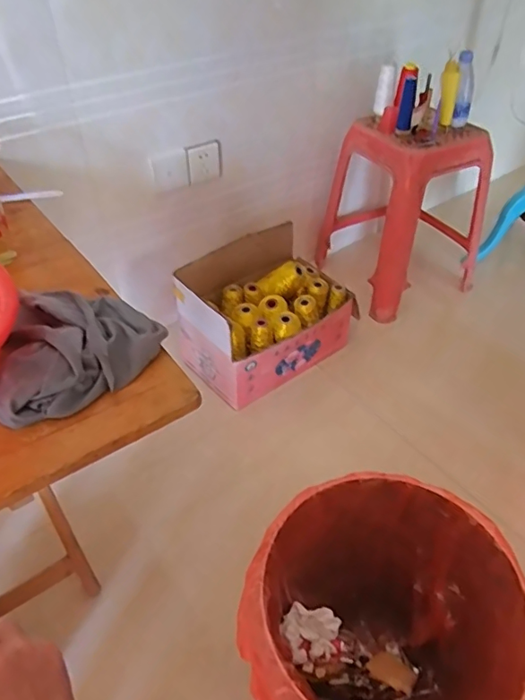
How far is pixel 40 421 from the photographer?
47.6 cm

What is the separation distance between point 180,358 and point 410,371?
2.158 ft

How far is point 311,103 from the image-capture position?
1.30 metres

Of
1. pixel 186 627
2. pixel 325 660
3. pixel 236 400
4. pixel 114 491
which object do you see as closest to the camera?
pixel 325 660

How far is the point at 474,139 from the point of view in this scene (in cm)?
120.6

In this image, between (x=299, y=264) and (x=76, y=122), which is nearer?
(x=76, y=122)

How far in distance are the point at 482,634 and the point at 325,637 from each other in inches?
9.31

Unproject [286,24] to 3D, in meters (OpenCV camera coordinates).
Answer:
(0.052, -0.714, 1.127)

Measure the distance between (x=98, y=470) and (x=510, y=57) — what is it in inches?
65.69

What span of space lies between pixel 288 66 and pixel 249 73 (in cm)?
11.5

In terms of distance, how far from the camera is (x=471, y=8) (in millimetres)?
1360

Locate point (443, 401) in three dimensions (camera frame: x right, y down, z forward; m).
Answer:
(0.489, 0.140, 1.393)

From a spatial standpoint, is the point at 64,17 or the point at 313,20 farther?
the point at 313,20

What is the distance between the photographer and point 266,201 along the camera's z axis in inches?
53.92

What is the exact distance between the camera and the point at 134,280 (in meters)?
1.28

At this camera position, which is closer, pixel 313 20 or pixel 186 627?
pixel 186 627

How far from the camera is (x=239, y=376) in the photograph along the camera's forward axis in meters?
1.12

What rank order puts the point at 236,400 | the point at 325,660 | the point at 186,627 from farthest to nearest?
1. the point at 236,400
2. the point at 186,627
3. the point at 325,660

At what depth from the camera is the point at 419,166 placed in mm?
1158

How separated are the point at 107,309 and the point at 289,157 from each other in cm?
94.2

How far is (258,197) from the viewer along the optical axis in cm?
134.5

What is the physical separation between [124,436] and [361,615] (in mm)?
571

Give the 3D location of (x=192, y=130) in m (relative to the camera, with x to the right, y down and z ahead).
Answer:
(-0.152, -0.475, 1.110)
